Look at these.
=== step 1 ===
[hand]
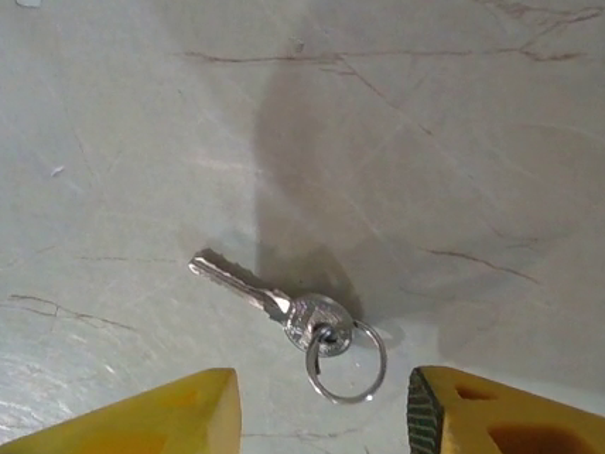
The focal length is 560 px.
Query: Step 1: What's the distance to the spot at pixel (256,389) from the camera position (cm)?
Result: 12.1
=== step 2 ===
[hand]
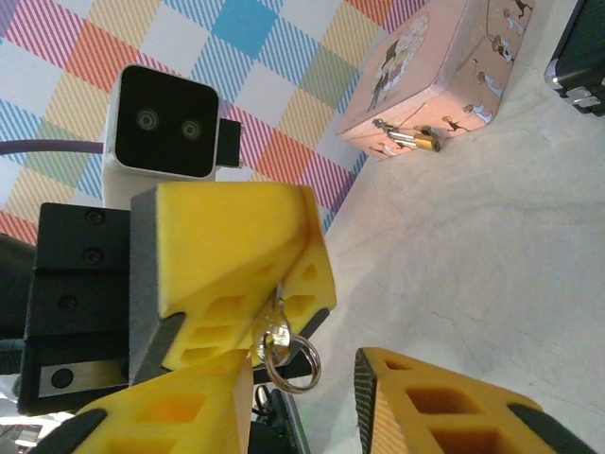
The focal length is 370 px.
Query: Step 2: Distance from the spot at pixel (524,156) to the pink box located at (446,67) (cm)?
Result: 12.4
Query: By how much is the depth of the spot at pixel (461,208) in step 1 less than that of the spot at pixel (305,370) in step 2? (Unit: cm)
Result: 6.4
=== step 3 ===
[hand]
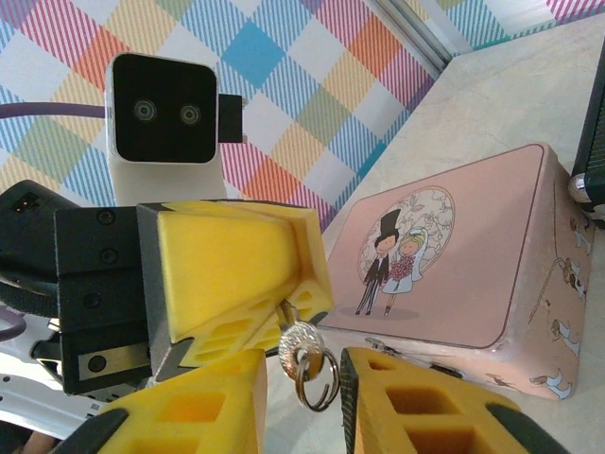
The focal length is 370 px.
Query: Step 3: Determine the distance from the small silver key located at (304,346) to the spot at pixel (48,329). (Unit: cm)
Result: 25.7
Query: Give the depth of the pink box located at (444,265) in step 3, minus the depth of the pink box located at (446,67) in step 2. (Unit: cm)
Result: -9.2
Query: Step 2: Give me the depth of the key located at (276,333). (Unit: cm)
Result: 9.5
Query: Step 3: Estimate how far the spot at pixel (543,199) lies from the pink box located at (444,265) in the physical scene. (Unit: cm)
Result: 8.3
